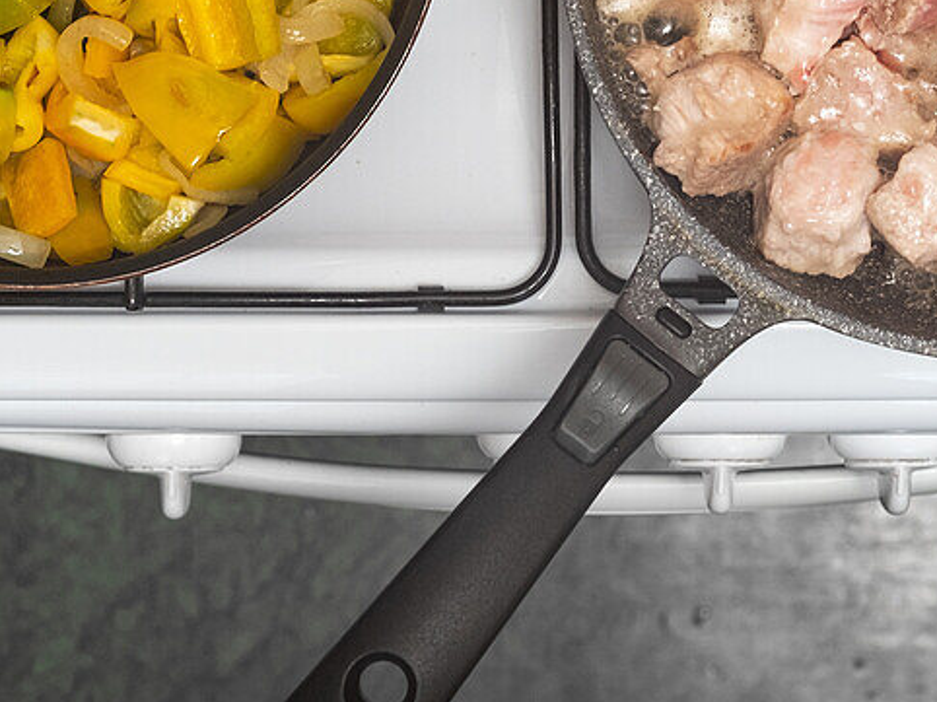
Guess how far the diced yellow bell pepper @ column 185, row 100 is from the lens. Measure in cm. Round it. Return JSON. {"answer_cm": 66}
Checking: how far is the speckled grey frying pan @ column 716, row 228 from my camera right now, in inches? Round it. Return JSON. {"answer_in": 27}
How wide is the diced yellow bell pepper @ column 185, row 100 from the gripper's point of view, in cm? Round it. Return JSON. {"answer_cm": 3}
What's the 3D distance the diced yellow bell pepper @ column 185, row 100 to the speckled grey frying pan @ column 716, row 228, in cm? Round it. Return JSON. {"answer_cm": 17}
